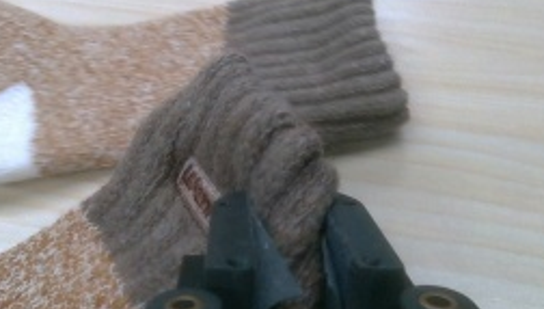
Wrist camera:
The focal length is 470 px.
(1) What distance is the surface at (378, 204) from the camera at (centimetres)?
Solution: Around 17.3 centimetres.
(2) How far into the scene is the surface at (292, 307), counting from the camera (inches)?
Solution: Around 3.5 inches.
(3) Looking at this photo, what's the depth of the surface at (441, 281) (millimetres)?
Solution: Around 156 millimetres.
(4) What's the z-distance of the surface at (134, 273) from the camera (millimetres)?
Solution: Around 150 millimetres.
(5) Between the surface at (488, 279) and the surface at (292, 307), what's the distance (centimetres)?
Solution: Around 9.6 centimetres.
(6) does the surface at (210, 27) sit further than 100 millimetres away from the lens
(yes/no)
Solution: Yes.
